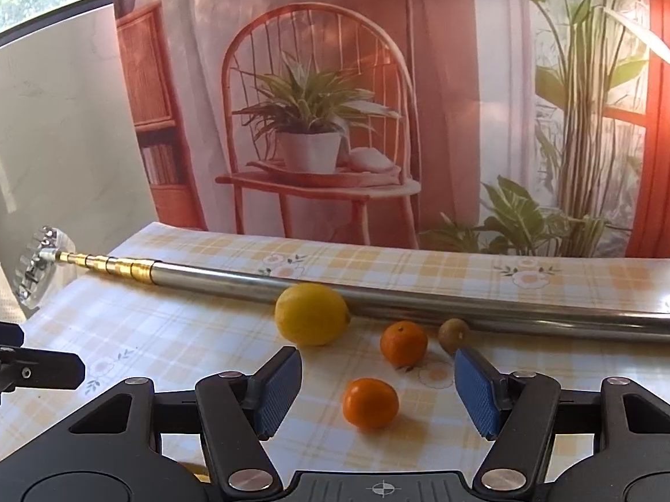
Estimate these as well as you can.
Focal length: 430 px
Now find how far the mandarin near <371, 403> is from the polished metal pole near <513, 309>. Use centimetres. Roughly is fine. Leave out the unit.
15
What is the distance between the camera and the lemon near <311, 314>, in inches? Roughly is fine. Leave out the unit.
14
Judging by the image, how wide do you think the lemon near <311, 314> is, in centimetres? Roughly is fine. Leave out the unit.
6
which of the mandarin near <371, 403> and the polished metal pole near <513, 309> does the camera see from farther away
polished metal pole
